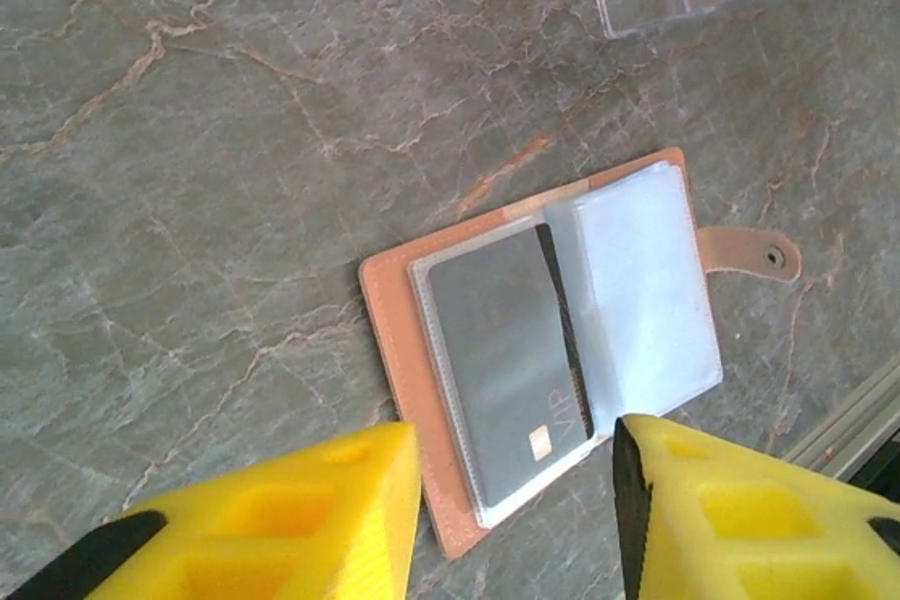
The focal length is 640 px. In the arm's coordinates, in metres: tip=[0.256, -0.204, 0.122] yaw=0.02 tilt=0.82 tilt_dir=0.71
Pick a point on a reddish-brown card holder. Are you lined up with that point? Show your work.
Reddish-brown card holder: at (395, 342)
Going straight down, the gripper lands at: (272, 350)
Offset right in the image ≈ 0.037 m
Offset up in the image ≈ -0.001 m
Image right, in the arm's axes = (cos(yaw), sin(yaw)) = (cos(0.02), sin(0.02)) = (1.000, 0.020)
Image up, in the arm's axes = (-sin(yaw), cos(yaw)) = (-0.020, 1.000)
Move = offset right × image right + offset up × image up = 0.037 × (1.000, 0.020) + (-0.001) × (-0.020, 1.000) = (0.037, 0.000) m
New position = tip + move = (0.256, -0.204) + (0.037, 0.000) = (0.293, -0.204) m
Length of the move = √(0.037² + 0.000²) = 0.037 m
Lined up (within 0.02 m)? 0.037 ≥ 0.02, so no
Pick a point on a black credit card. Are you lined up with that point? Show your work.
Black credit card: at (499, 366)
Going straight down, the gripper lands at: (272, 350)
Offset right in the image ≈ 0.073 m
Offset up in the image ≈ -0.012 m
Image right, in the arm's axes = (cos(yaw), sin(yaw)) = (cos(0.02), sin(0.02)) = (1.000, 0.020)
Image up, in the arm's axes = (-sin(yaw), cos(yaw)) = (-0.020, 1.000)
Move = offset right × image right + offset up × image up = 0.073 × (1.000, 0.020) + (-0.012) × (-0.020, 1.000) = (0.073, -0.011) m
New position = tip + move = (0.256, -0.204) + (0.073, -0.011) = (0.329, -0.215) m
Length of the move = √(0.073² + (-0.011)²) = 0.074 m
Lined up (within 0.02 m)? 0.074 ≥ 0.02, so no
